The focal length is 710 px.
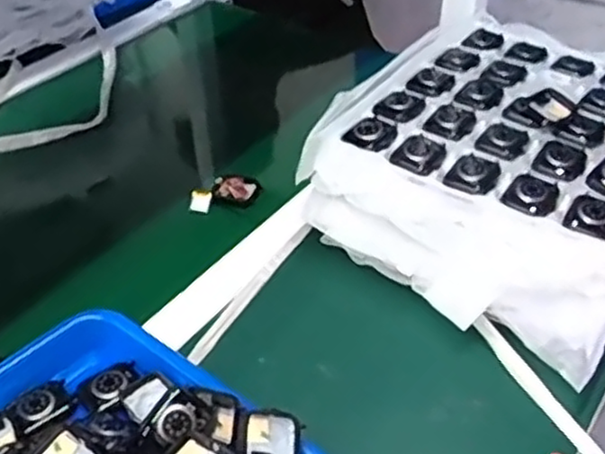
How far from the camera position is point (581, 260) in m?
0.494

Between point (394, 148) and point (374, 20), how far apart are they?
89.9 cm

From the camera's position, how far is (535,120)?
0.570 meters

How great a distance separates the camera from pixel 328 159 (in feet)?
1.919

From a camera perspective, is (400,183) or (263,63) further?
(263,63)

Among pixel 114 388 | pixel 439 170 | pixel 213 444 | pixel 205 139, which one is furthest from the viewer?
pixel 205 139

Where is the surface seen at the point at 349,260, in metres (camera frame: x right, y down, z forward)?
(0.040, 0.028, 0.597)

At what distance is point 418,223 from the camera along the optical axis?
55.4 cm

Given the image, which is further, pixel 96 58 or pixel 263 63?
pixel 263 63

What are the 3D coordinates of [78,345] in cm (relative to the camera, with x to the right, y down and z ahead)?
(-16.1, 8.6, 51.7)

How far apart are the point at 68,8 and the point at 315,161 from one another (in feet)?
1.577

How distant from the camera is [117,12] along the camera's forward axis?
0.963 m

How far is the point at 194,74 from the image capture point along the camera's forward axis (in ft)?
3.524

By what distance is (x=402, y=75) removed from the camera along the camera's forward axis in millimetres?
650

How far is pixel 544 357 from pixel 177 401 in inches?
10.49

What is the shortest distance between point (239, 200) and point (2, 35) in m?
0.383

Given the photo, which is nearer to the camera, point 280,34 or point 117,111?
point 117,111

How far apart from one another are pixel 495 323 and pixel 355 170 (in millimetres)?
163

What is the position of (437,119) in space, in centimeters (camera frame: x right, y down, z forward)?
(11.2, -9.0, 59.6)

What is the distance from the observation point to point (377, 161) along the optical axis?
0.567 meters

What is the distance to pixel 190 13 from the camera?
1005 mm

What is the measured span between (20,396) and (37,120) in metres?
0.433

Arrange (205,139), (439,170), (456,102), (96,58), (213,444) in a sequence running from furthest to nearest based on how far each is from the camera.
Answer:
(205,139) > (96,58) > (456,102) > (439,170) > (213,444)
